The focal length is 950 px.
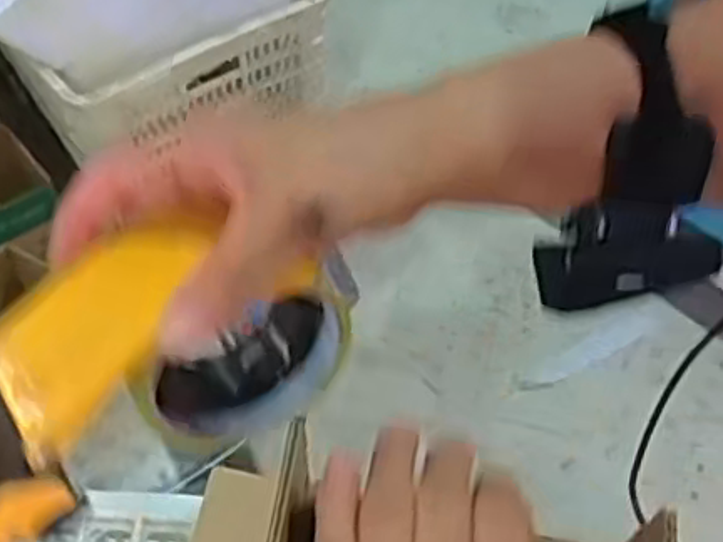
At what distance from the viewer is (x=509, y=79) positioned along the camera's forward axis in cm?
34.7

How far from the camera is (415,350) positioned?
1428 mm

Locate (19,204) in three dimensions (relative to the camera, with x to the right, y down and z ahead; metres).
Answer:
(-0.467, -0.089, 1.304)

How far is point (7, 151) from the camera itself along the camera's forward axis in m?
1.355

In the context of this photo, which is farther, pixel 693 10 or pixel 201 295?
pixel 693 10

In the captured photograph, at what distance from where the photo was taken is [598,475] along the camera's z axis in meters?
1.299

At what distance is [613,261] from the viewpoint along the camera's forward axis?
0.369 metres

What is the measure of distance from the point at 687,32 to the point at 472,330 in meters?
1.101

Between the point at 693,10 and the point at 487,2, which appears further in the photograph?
the point at 487,2

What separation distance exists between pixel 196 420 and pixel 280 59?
110.4 centimetres

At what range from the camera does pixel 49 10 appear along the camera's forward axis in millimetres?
1196

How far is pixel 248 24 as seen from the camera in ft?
4.517

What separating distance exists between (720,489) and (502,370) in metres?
0.342

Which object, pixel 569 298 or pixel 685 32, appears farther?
pixel 569 298

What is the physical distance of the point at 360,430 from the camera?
4.434 ft

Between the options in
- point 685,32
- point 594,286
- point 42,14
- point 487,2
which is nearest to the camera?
point 685,32

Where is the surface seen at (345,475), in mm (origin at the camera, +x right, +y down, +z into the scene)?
(-6, 72, 328)

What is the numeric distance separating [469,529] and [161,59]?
1132 mm

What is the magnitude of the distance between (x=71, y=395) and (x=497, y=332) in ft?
3.757

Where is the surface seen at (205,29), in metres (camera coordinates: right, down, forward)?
(-0.219, -0.338, 1.354)

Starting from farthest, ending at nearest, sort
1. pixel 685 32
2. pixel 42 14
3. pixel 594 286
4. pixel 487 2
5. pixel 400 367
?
pixel 487 2
pixel 400 367
pixel 42 14
pixel 594 286
pixel 685 32

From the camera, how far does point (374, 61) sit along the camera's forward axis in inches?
74.82

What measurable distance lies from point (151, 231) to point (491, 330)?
1.118 m
